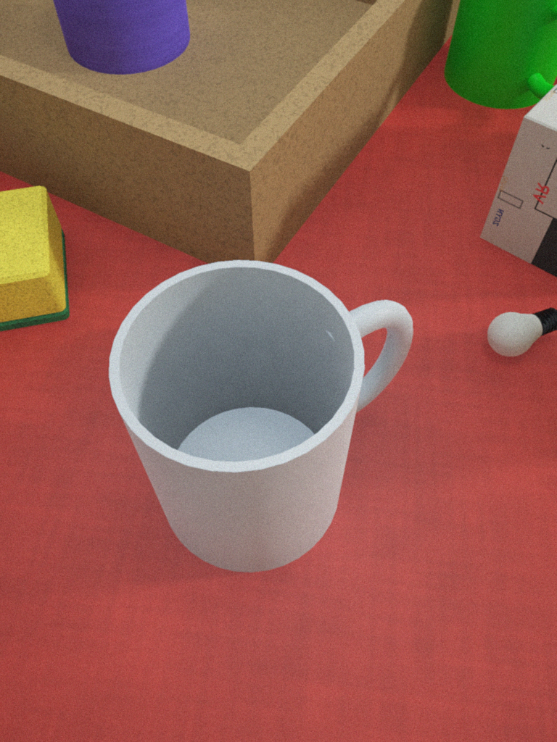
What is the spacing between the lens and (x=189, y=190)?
0.305m

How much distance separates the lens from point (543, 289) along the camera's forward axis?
33.3cm

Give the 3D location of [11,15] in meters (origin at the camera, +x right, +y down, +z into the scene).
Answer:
(-0.206, -0.274, 0.481)

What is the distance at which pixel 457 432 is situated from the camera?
0.942ft

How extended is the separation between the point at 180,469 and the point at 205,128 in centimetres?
29.5

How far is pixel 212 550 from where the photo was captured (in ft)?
0.773

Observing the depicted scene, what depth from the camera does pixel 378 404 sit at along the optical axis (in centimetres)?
29.5

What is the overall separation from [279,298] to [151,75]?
0.296 metres

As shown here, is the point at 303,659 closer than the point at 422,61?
Yes

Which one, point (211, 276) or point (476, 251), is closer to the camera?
point (211, 276)

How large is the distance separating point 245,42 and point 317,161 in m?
0.182

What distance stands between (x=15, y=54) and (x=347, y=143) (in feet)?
0.862

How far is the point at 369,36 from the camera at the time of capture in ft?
1.086

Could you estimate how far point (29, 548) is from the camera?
25.9 cm

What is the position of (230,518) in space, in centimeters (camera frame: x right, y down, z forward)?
(-1.5, 4.7, 20.1)

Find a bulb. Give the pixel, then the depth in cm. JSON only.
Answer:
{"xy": [520, 330], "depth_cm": 29.3}

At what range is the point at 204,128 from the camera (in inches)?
15.92

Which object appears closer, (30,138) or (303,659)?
(303,659)
